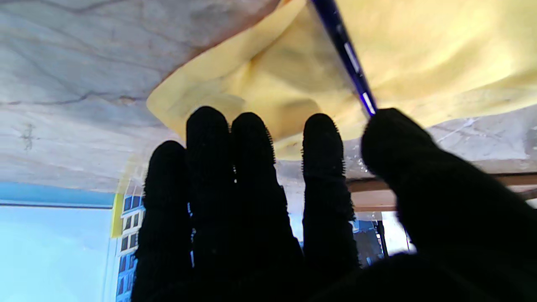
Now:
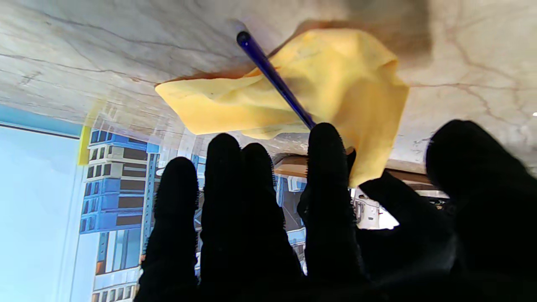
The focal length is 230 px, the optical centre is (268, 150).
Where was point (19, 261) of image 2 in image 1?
out of view
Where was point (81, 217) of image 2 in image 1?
[116, 300]
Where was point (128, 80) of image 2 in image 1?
[119, 104]
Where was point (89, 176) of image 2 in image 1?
[123, 248]
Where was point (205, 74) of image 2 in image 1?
[203, 49]
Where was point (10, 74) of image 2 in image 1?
[9, 137]
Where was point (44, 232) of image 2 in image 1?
out of view
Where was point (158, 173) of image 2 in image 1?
hidden
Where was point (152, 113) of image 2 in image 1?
hidden
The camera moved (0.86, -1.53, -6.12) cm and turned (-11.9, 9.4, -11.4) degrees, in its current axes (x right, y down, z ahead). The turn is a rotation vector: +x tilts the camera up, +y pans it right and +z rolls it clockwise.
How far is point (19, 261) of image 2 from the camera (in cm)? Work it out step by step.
Match in image 1: out of view, so can't triangulate
Depth by eye: about 30.4 cm
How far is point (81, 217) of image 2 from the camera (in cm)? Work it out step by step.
Match in image 1: (116, 300)
Lens distortion: small
Without the rotation = (116, 300) rotated by (11.9, -9.4, 11.4) degrees = (50, 218)
Parallax in x = 50 - 81 = -31 px
Pixels from centre = 50 - 268 = -218 px
Depth = (focal length * move right - pixels from centre * move ahead) / parallax = (230 * 0.86 - (-218) * (-6.12)) / (-31) = (197.8 - 1334.16) / (-31) = -1136.36 / (-31) = 36.7 cm
